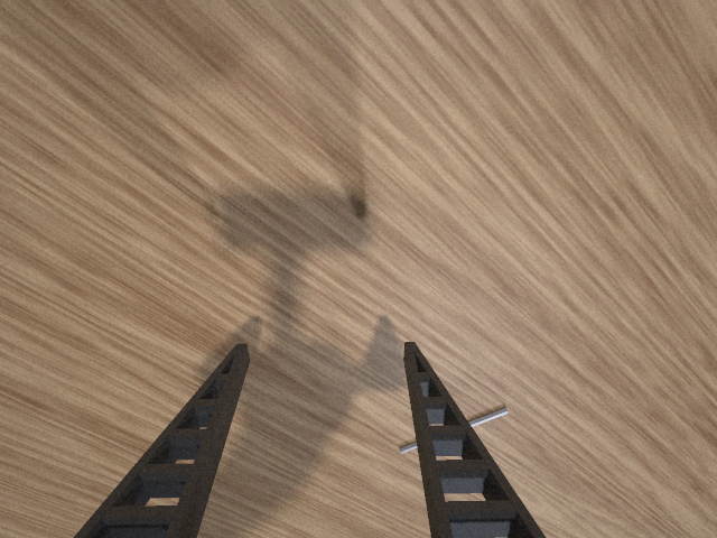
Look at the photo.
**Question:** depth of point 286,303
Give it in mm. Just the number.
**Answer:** 186

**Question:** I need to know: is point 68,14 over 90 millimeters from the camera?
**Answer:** Yes.

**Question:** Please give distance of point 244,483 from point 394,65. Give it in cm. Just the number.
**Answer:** 25.8

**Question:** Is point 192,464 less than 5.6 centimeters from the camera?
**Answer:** No.

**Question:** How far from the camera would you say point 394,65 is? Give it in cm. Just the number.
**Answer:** 13.7

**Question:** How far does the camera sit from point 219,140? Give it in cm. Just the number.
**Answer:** 14.9

